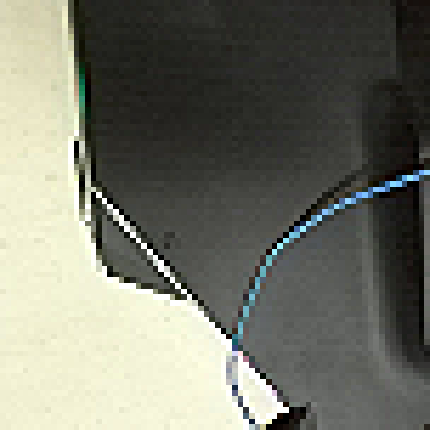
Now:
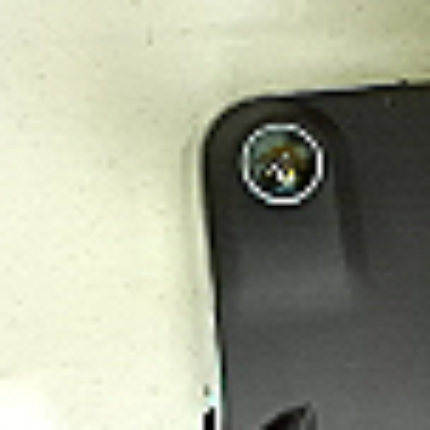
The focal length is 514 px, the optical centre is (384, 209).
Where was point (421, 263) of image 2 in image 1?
[286, 15]
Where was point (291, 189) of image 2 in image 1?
out of view
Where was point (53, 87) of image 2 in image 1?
out of view
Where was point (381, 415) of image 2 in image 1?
[240, 147]
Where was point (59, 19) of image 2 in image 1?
out of view
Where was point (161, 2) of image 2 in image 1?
out of view
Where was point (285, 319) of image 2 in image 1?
[148, 50]
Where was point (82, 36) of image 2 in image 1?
out of view
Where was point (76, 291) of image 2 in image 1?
out of view
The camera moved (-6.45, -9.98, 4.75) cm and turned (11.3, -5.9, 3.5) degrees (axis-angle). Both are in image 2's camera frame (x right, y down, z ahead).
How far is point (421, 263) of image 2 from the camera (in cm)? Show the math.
In image 1: (286, 15)
Lens distortion: small
With the camera's turn undone = (286, 15) rotated by (-11.3, 5.9, -3.5) degrees = (336, 130)
Parallax in y = 130 - 263 = -133 px
Pixels from centre = 130 - 209 = -79 px
Depth = (focal length × move down - pixels from centre × move ahead) / parallax = (514 × (-9.98) - (-79) × 4.75) / (-133) = (-5129.72 - (-375.25)) / (-133) = -4754.47 / (-133) = 35.7 cm
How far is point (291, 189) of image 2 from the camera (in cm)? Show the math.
In image 1: out of view, so can't triangulate
Estimated depth ≈ 34.1 cm
